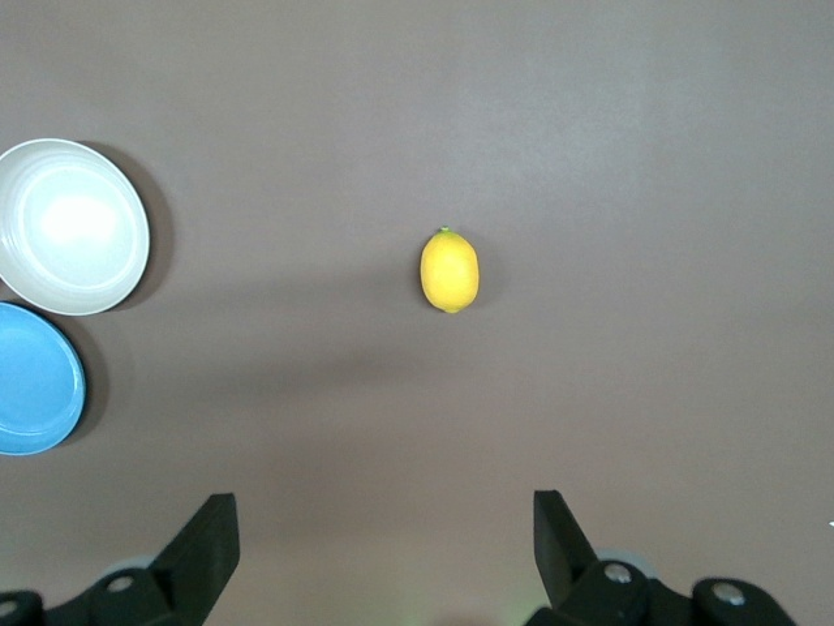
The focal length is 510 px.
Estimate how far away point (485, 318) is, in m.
0.58
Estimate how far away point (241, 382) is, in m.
0.62
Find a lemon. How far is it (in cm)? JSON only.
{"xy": [450, 260], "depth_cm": 51.6}
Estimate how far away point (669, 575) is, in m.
0.64
